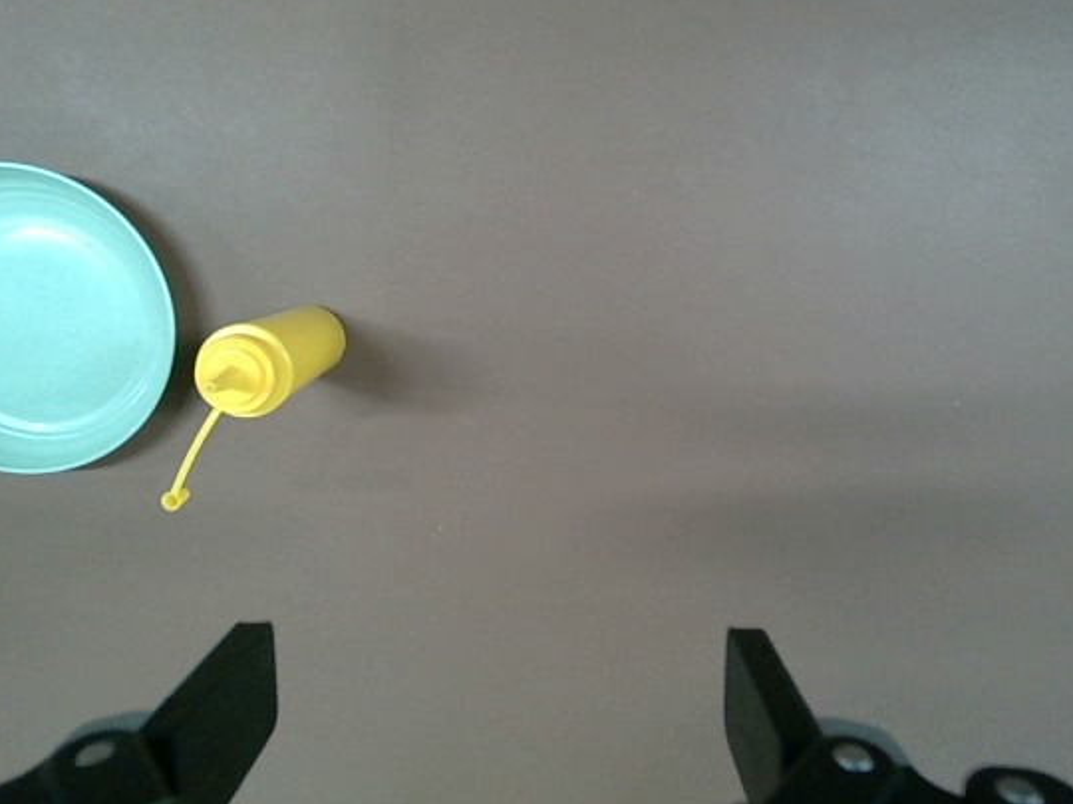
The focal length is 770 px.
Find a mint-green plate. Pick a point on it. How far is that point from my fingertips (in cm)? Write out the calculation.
Where the fingertips would meet: pixel (506, 644), depth ≈ 16.4 cm
Mint-green plate: pixel (46, 330), depth ≈ 50.4 cm
Forward = object depth - fingertip depth = 50.4 - 16.4 = 34.0 cm
Right of the fingertips ≈ -32.7 cm
Down from the fingertips ≈ -8.2 cm
Distance = sqrt(forward^2 + right^2 + down^2) = sqrt(34.0^2 + (-32.7)^2 + (-8.2)^2) = 47.9 cm
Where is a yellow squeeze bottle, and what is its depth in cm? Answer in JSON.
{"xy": [255, 362], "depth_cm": 37.6}
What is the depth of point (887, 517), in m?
0.56
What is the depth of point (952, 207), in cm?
52.8
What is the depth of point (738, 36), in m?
0.50
